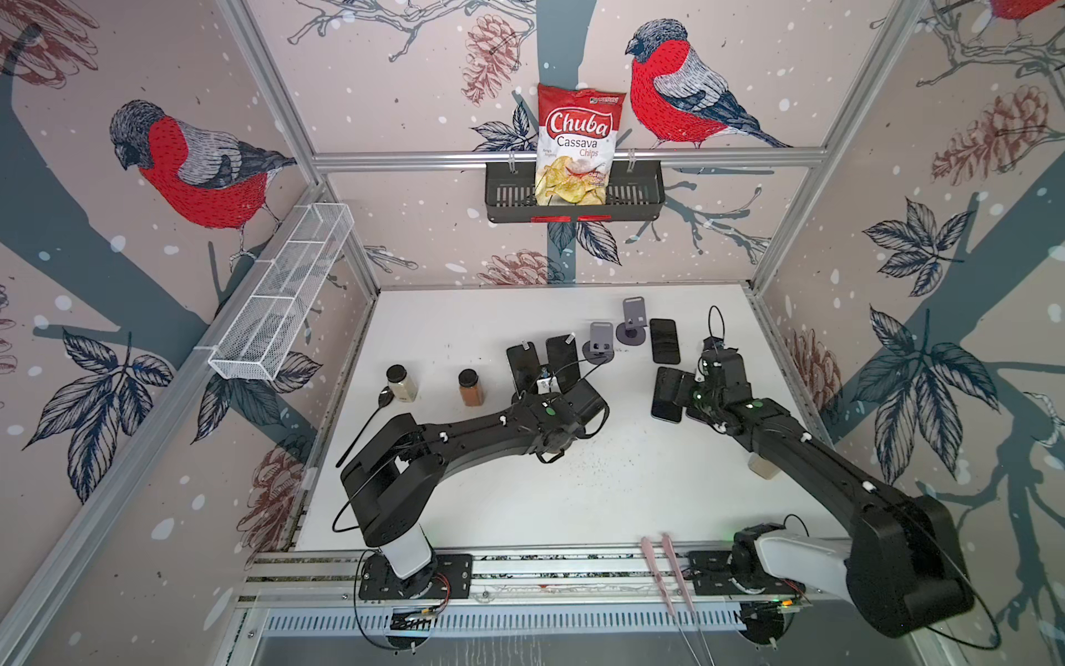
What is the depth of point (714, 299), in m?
1.217
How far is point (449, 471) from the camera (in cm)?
47.8
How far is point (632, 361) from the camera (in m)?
1.065
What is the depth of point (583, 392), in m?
0.675
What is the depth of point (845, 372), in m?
0.932
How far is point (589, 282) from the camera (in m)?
1.278
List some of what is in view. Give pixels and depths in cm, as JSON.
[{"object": "black-lid brown spice jar", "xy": [468, 378], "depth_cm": 90.8}, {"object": "pink chopstick", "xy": [669, 542], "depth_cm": 79.4}]
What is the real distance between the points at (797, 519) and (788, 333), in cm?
56.6
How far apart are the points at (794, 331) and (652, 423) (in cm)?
50.3
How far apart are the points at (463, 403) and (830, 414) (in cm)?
88.2
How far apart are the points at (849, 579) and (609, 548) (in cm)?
43.1
